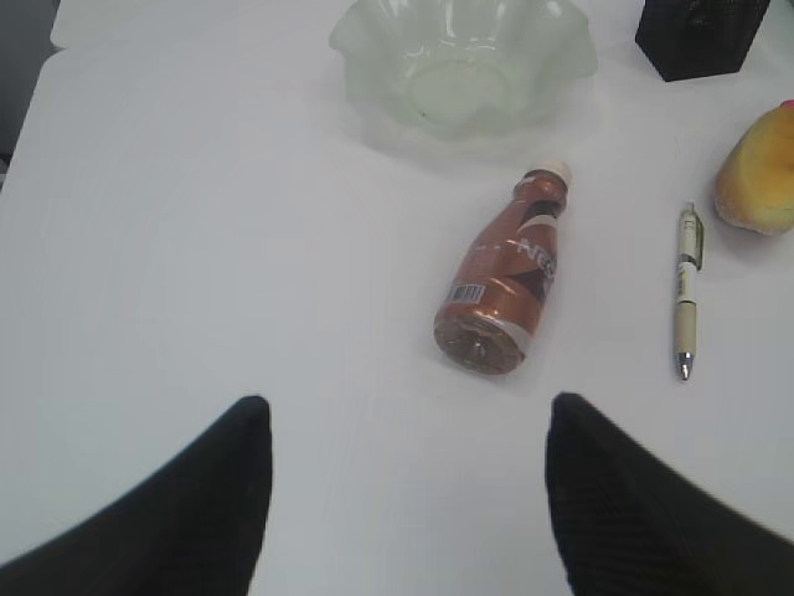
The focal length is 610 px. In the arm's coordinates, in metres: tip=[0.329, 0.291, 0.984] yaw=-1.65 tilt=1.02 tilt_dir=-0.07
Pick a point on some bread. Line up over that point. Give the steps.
Bread: pixel (757, 174)
Spot straight below the gripper: below the picture
Gap right in the picture ≈ 0.226 m
Gap up in the picture ≈ 0.249 m
Picture right, in the arm's axes = (cos(yaw), sin(yaw)) = (cos(-1.65), sin(-1.65)) = (-0.079, -0.997)
Picture up, in the arm's axes = (-sin(yaw), cos(yaw)) = (0.997, -0.079)
Move = gap right · picture right + gap up · picture up = 0.226 · (-0.079, -0.997) + 0.249 · (0.997, -0.079) = (0.230, -0.245) m
Goal = tip + move = (0.329, 0.291) + (0.230, -0.245) = (0.559, 0.046) m
Distance to move = √(0.230² + (-0.245)²) = 0.336 m
Lined up already (within 0.02 m)? 0.336 ≥ 0.02, so no
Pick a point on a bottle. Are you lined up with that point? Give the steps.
Bottle: pixel (489, 313)
Spot straight below the gripper: below the picture
Gap right in the picture ≈ 0.046 m
Gap up in the picture ≈ 0.143 m
Picture right, in the arm's axes = (cos(yaw), sin(yaw)) = (cos(-1.65), sin(-1.65)) = (-0.079, -0.997)
Picture up, in the arm's axes = (-sin(yaw), cos(yaw)) = (0.997, -0.079)
Move = gap right · picture right + gap up · picture up = 0.046 · (-0.079, -0.997) + 0.143 · (0.997, -0.079) = (0.139, -0.057) m
Goal = tip + move = (0.329, 0.291) + (0.139, -0.057) = (0.468, 0.234) m
Distance to move = √(0.139² + (-0.057)²) = 0.150 m
Lined up (within 0.02 m)? 0.150 ≥ 0.02, so no
